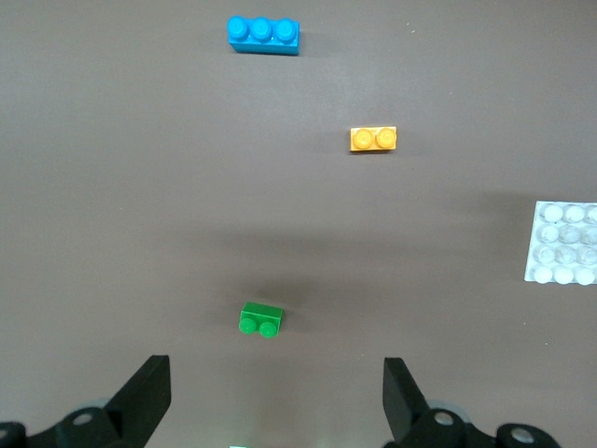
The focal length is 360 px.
need distance the yellow block at pixel (366, 139) to the green brick at pixel (259, 317)
Answer in inches. Say it as you would aloud.
Twelve inches
For a 3 inches opening, is the yellow block narrow enough?
Yes
what is distance of the yellow block to the camera
Answer in inches. Say it as you would aloud.
Nineteen inches
